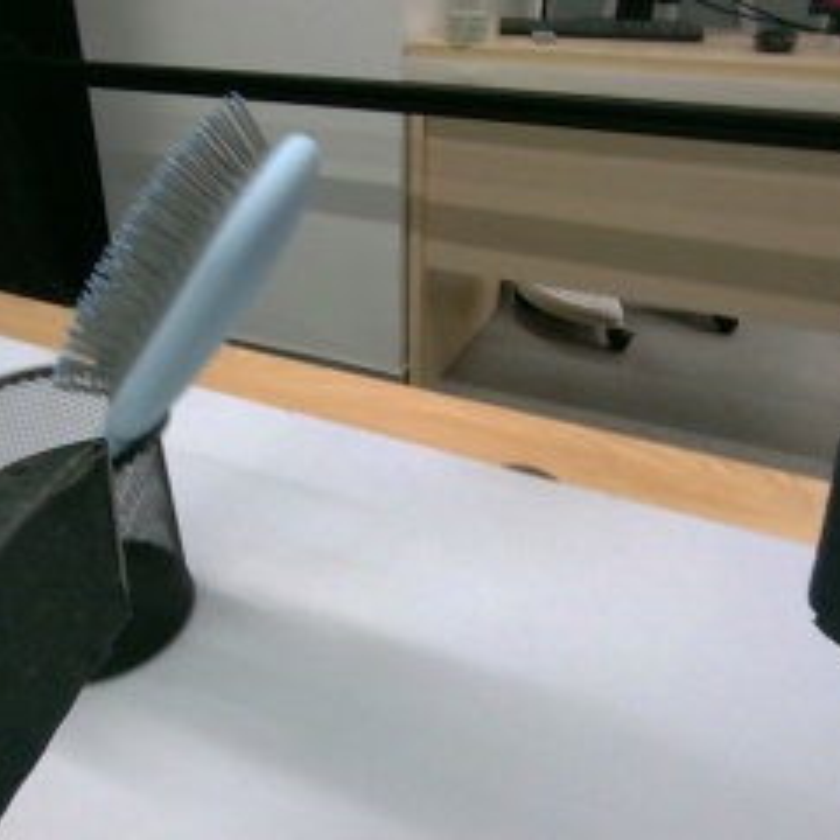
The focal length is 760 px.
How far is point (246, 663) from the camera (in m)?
0.305
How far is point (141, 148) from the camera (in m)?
1.643
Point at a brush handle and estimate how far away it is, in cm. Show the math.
Position in the image: (239, 253)
Opposite edges: (184, 280), (237, 313)
Size in pixels = √((237 − 184)² + (313 − 280)²) = 62 px
True size ≈ 1.8 cm
Depth = focal length × true size / size in pixels = 760 × 1.8 / 62 = 22.1 cm
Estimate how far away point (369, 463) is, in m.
0.428
